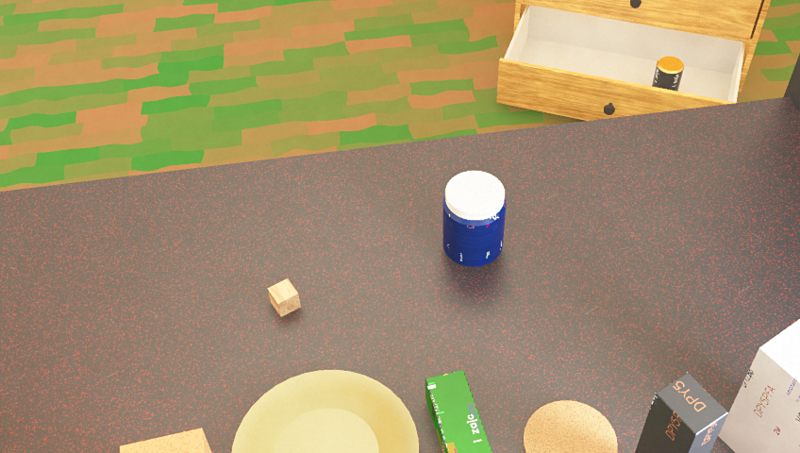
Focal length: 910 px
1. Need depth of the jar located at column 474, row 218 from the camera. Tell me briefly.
About 1.053 meters.
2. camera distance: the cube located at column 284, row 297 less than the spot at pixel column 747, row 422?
no
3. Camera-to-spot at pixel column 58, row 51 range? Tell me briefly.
Depth: 2.575 meters.
